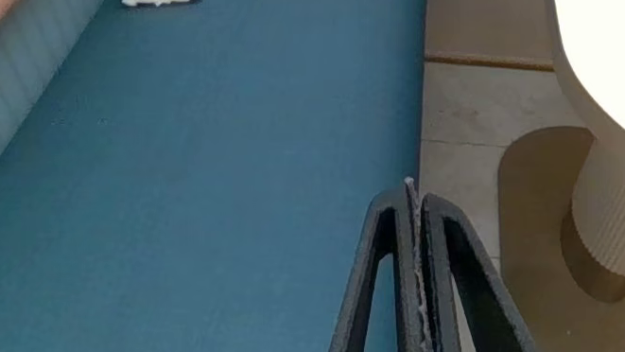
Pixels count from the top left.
Taking 3000 mm as the threshold, is pixel (x=474, y=51) beyond it from the camera? Answer yes or no.
Answer: No
Where along the depth axis is pixel (x=604, y=123), counting from the camera?
Answer: About 363 mm
What's the range from the camera to pixel (x=5, y=222)?
Answer: About 699 mm
Can you measure pixel (x=100, y=334) to pixel (x=604, y=123)?
Answer: About 478 mm
Tell me the distance between the camera and pixel (x=579, y=44).
Answer: About 408 mm
hey which is further back, pixel (x=51, y=50) or pixel (x=100, y=334)
Answer: Pixel (x=51, y=50)
What's the distance between pixel (x=579, y=44) and pixel (x=5, y=222)?
Answer: About 608 mm
Work out how far pixel (x=126, y=170) is from the camera's viewpoint.
Answer: About 746 mm
